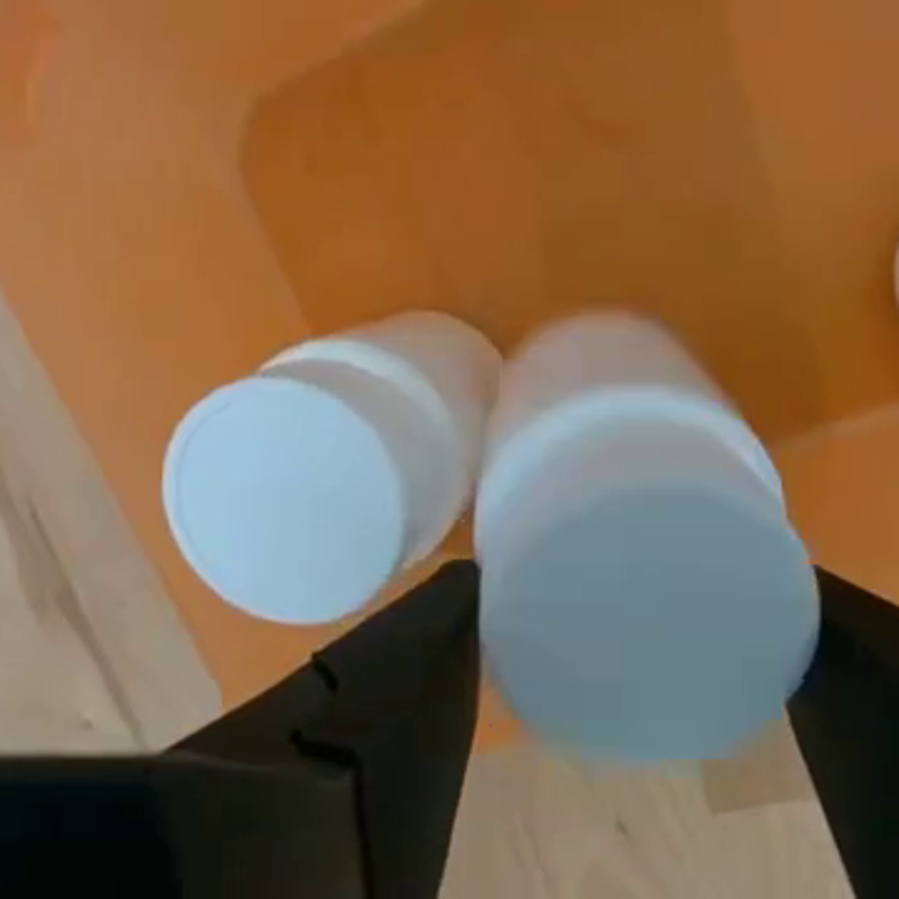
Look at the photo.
> From fingertips to the white pill bottle seen at (630, 563), what's the distance, in cm?
About 2.8 centimeters.
